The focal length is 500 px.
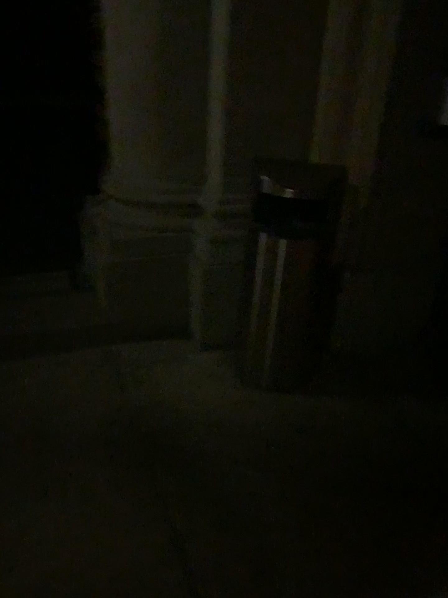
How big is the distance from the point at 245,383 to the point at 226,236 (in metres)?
0.72

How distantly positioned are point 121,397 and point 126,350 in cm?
37

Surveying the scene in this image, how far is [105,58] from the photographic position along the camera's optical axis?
2.35m

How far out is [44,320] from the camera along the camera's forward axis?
2.62 m

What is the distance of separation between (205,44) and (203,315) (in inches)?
51.3

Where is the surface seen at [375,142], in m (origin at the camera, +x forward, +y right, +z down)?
(2.33, 0.71, -0.70)

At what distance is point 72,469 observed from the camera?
1892 mm

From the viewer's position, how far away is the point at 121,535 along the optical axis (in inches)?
65.1

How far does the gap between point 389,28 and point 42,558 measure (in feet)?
7.81

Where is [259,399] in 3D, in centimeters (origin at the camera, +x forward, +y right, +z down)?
(234, 17, 50)

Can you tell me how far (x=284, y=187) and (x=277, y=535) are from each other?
129cm

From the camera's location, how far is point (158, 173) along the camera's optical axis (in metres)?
2.54

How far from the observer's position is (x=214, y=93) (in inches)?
89.9

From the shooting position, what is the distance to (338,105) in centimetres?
229

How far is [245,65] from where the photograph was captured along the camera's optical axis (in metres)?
2.29

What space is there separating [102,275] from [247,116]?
106cm

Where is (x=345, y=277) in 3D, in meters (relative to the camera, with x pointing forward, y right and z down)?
(2.60, 0.64, -0.08)

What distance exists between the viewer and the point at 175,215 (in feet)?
8.57
